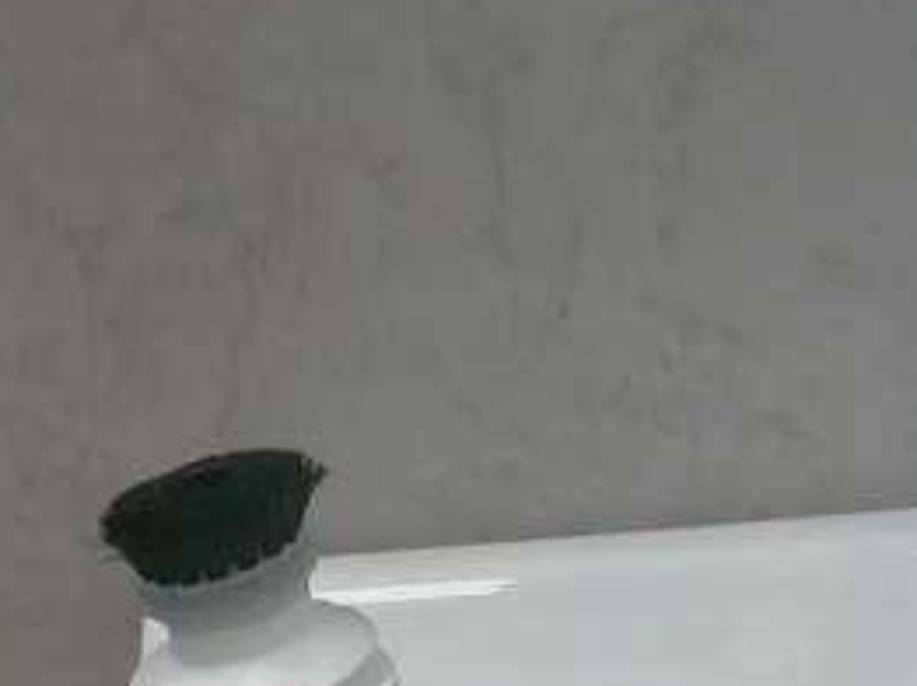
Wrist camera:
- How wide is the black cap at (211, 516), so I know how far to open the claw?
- Roughly 1.7 cm.
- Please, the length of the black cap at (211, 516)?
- Estimated 3.0 cm.
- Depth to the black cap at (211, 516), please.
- I'd estimate 18.6 cm.
